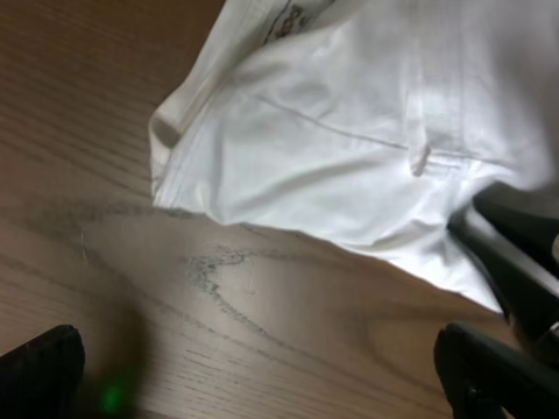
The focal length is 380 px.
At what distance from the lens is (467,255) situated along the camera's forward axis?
0.21m

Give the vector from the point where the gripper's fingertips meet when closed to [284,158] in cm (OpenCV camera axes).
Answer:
(0.8, -6.1, 10.5)

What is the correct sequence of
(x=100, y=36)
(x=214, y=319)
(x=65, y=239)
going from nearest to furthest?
(x=100, y=36), (x=65, y=239), (x=214, y=319)

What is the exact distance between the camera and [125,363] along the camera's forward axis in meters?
0.26

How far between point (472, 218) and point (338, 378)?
0.15 meters

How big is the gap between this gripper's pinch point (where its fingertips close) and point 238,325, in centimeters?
16.7

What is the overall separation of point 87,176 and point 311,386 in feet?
0.69

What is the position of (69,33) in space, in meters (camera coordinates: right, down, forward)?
(-0.109, -0.091, 0.188)

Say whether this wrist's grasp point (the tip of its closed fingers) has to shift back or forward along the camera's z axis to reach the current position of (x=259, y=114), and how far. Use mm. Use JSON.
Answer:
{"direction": "forward", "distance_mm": 101}

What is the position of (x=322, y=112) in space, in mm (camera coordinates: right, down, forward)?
(22, -50, 196)

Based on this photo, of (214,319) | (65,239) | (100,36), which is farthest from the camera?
(214,319)

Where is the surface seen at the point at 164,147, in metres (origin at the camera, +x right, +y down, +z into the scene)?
(-0.063, -0.034, 0.205)

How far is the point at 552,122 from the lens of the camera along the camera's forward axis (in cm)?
20.8

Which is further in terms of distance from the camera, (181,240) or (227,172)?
(181,240)

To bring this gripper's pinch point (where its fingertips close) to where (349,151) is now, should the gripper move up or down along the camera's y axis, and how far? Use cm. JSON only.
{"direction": "up", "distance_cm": 6.4}

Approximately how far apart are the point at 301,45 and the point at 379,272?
145 mm

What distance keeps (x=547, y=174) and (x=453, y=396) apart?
176mm

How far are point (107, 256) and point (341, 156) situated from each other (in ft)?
0.51

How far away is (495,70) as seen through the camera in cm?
20.1

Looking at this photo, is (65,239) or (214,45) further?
(65,239)

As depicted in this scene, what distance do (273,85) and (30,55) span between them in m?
0.13

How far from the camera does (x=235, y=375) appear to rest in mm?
269

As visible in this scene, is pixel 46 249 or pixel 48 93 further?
pixel 46 249

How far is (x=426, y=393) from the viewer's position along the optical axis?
0.28 metres

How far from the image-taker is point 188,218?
0.742 feet

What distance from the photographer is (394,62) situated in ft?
0.64

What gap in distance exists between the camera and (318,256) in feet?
0.79
